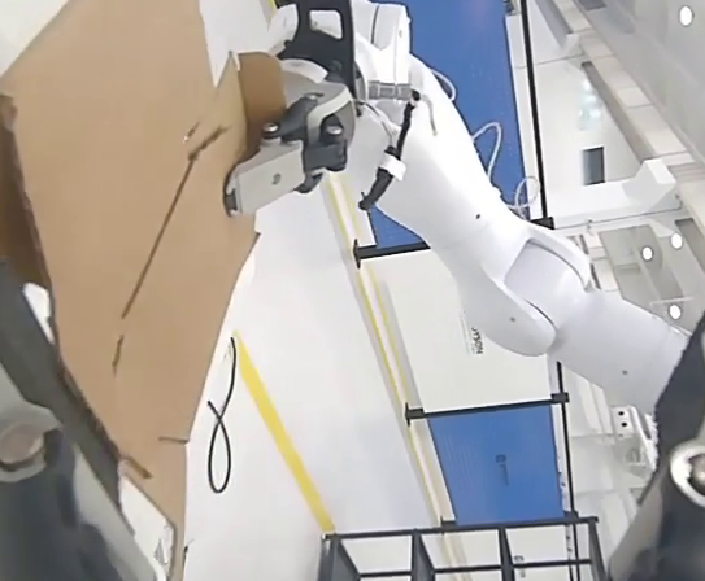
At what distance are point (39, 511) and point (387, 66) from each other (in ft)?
1.298

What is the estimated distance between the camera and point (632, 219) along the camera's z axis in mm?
6059

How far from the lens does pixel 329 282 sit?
10.475 ft

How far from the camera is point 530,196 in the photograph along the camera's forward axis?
334.9 centimetres

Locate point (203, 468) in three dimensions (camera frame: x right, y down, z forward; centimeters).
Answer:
(-42.3, 50.6, 178.6)

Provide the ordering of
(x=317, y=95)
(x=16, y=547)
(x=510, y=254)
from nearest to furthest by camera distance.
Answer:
(x=16, y=547)
(x=317, y=95)
(x=510, y=254)

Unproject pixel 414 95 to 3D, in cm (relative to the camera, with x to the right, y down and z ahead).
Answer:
(4.2, -13.2, 41.7)

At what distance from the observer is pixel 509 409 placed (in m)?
4.051

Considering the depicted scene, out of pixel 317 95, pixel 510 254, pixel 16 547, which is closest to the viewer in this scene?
pixel 16 547

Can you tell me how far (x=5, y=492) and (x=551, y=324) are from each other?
1.757 feet

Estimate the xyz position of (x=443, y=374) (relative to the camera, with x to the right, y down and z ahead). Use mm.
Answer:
(627, 577, 4293)

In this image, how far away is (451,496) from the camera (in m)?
4.436

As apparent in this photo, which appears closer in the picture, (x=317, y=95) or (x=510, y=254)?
(x=317, y=95)

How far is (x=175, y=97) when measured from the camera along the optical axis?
0.214 metres

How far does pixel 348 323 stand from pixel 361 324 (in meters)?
0.260

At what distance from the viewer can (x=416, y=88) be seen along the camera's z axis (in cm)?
42.2

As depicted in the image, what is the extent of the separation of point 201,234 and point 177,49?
71 millimetres

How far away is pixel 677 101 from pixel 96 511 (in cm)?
710.6

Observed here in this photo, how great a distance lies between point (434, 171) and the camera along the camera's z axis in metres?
0.467

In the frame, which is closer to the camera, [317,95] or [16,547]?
[16,547]

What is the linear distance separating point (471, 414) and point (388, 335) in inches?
30.24

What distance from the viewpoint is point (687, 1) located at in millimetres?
5809
